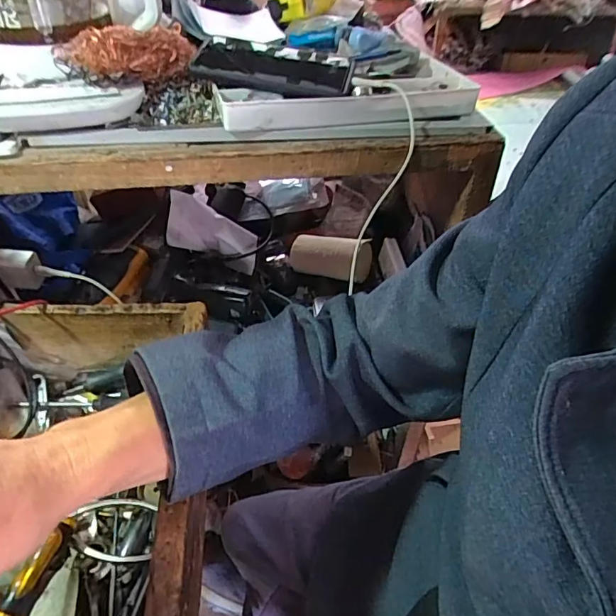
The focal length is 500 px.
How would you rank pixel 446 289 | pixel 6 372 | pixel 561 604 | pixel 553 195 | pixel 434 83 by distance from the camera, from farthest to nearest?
1. pixel 434 83
2. pixel 6 372
3. pixel 446 289
4. pixel 553 195
5. pixel 561 604

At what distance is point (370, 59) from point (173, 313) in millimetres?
362

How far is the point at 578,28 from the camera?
6.783 feet

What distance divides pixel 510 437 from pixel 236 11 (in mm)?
615

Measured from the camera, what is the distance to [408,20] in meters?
2.291

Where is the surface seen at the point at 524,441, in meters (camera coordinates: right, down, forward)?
(0.102, 0.063, 0.233)

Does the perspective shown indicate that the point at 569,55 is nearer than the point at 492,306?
No

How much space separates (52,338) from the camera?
0.467m

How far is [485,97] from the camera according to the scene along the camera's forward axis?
1921 millimetres

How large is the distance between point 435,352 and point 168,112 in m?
0.357

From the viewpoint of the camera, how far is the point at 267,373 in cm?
34.9

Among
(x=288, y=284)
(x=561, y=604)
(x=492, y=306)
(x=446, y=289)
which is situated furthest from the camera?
(x=288, y=284)

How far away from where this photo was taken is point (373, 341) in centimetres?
35.9

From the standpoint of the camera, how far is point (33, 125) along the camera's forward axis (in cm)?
45.1

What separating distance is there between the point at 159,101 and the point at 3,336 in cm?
27.2

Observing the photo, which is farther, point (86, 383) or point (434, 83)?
point (434, 83)

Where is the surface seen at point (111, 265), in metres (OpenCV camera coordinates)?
(-0.326, -0.070, 0.823)

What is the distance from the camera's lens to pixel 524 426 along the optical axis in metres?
0.234

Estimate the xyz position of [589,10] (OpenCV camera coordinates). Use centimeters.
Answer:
(114.6, -121.3, 202.4)

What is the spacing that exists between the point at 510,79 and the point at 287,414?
2.062 m

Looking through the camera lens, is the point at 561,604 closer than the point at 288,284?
Yes

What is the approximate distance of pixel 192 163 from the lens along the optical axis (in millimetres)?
477

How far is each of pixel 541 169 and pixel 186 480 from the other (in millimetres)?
272
